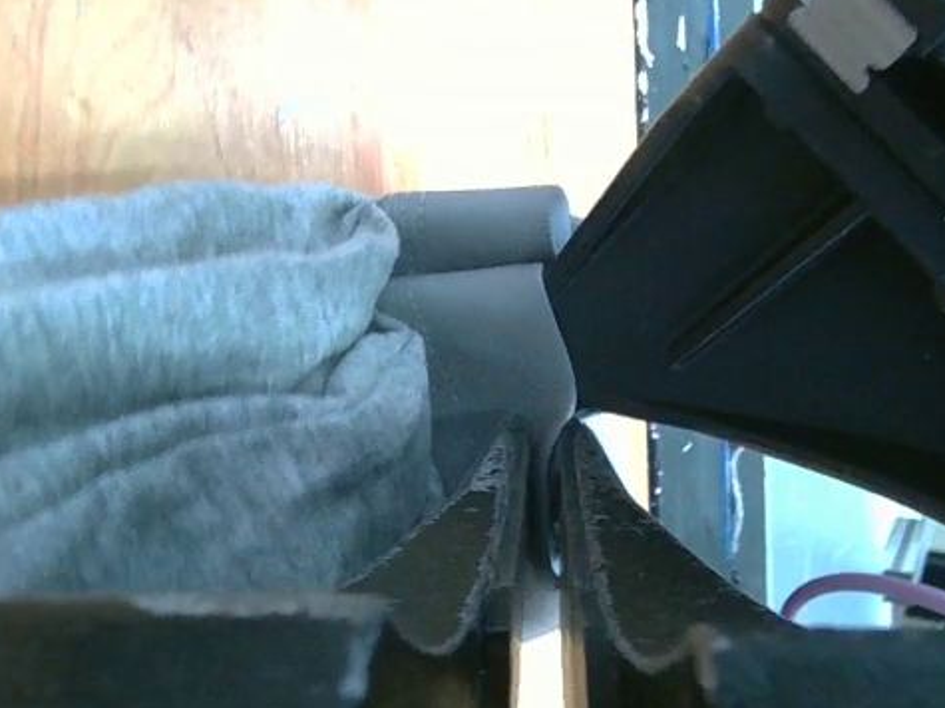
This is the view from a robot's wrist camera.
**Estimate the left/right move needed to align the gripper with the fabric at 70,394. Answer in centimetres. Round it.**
left by 5

